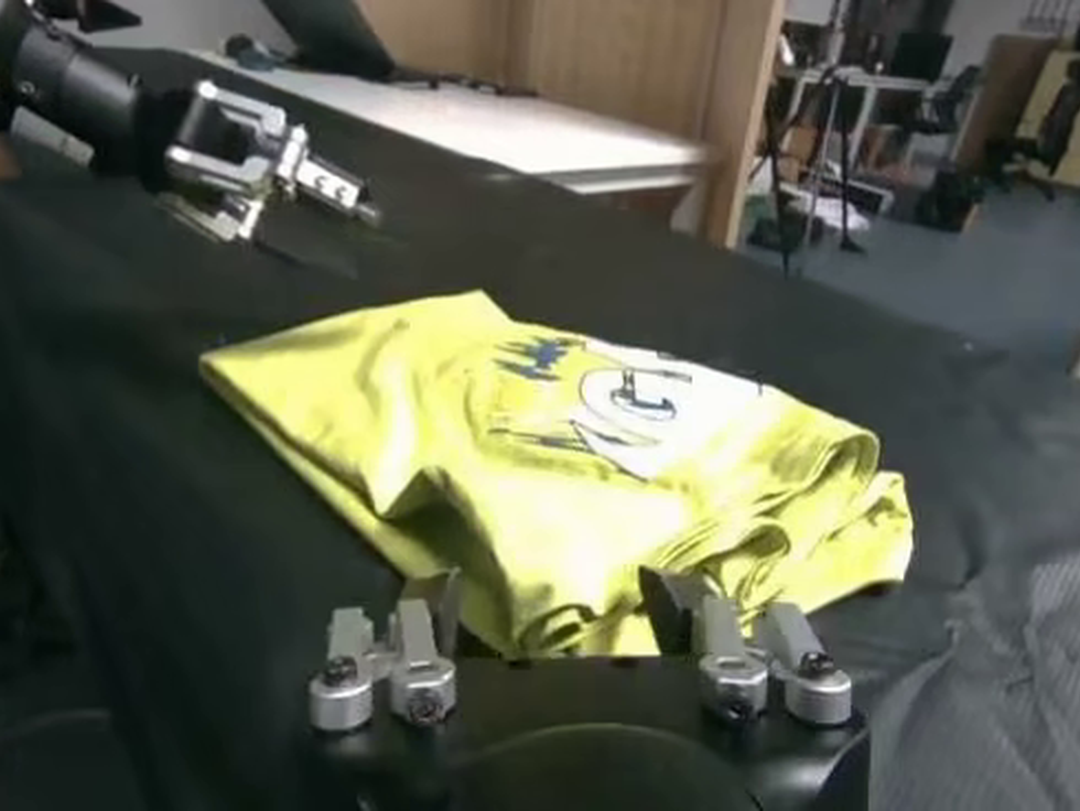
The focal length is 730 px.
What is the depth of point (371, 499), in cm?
28.4
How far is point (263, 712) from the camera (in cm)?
22.2
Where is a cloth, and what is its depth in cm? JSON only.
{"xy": [543, 457], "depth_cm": 29.4}
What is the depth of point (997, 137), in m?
6.226
